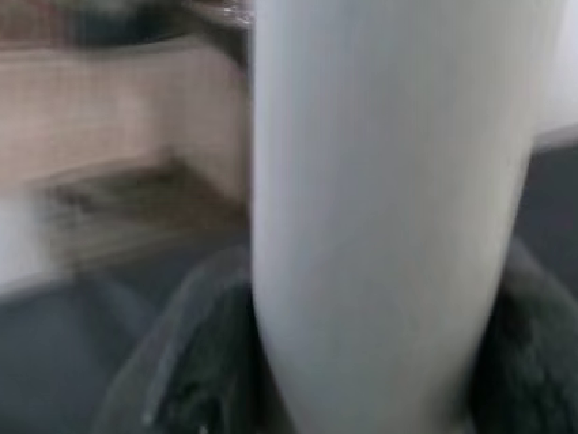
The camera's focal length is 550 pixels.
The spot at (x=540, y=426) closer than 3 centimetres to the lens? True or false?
False

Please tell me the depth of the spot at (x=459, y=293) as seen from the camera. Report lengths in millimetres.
65 millimetres

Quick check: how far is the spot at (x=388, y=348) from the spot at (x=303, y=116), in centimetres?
3 centimetres

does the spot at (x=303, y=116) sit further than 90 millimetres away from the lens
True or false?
False

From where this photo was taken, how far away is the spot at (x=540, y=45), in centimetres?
6 centimetres

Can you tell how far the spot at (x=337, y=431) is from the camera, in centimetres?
7 centimetres

